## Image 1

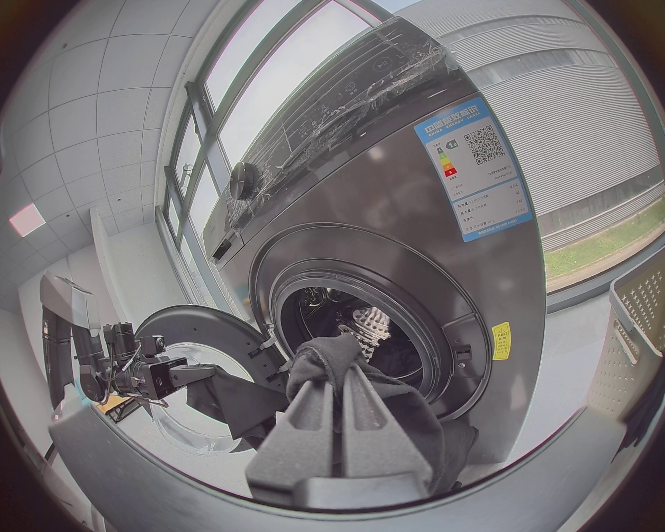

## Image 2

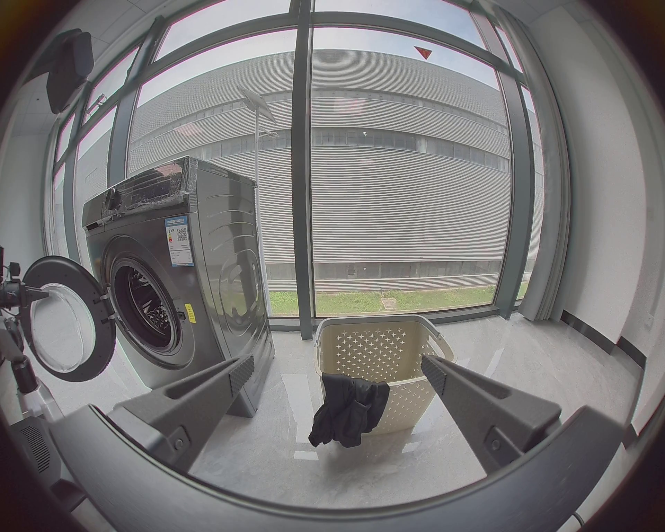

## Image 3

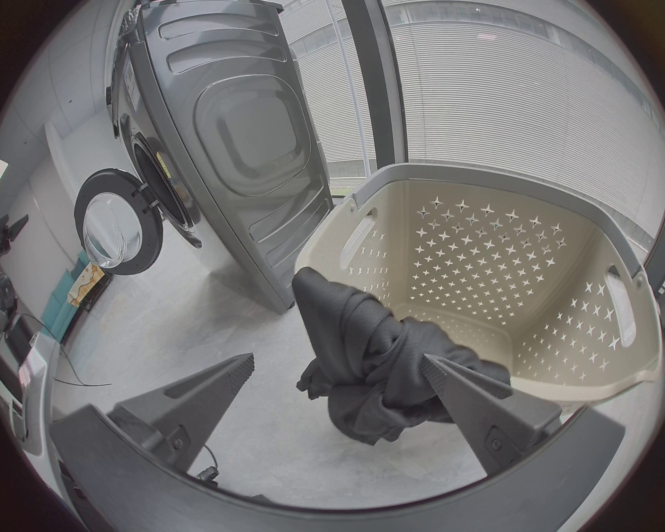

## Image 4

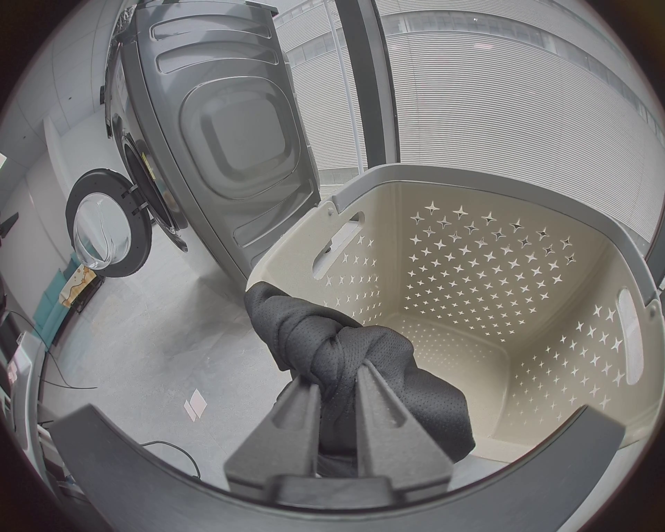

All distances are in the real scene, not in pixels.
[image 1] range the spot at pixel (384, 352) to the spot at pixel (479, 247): 42.3 cm
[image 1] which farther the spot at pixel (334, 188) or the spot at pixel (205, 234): The spot at pixel (205, 234)
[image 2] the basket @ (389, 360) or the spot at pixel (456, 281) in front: The basket @ (389, 360)
